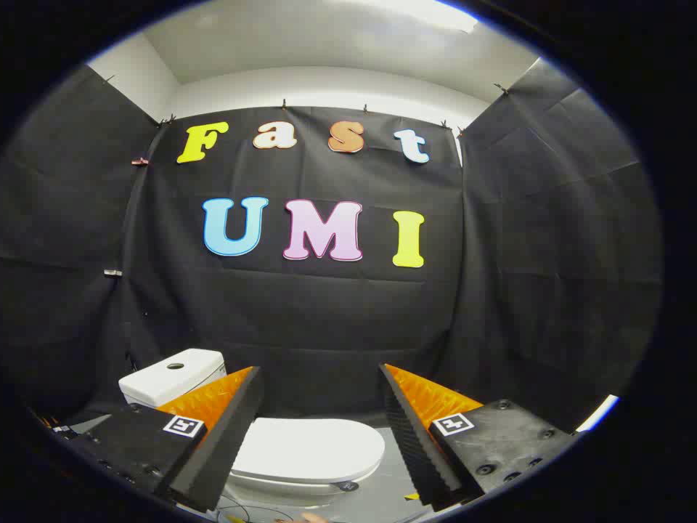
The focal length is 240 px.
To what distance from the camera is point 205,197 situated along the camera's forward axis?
1048 mm

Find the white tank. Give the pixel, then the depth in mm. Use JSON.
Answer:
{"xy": [171, 375], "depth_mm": 393}

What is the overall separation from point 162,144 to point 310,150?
1.077 meters

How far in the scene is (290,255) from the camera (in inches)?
41.91

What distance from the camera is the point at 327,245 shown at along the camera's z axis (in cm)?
110.7

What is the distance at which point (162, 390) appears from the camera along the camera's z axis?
0.314 metres

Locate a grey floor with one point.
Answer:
(385, 483)

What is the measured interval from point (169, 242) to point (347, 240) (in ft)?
2.947

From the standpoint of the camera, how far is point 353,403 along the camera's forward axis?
101.6 cm

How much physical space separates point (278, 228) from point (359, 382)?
3.103 feet

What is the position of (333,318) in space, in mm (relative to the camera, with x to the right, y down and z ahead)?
(-64, 295, 1046)

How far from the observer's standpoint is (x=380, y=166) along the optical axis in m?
1.265

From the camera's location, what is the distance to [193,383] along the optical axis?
1.364 ft

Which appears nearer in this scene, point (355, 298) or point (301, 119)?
point (355, 298)

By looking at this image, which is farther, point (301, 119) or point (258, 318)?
point (301, 119)

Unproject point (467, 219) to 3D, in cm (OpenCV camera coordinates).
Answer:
(69.1, -28.2, 123.3)

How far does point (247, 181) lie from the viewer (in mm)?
1112

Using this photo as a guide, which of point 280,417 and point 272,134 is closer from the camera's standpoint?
point 280,417

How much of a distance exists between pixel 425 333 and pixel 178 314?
1.241 meters
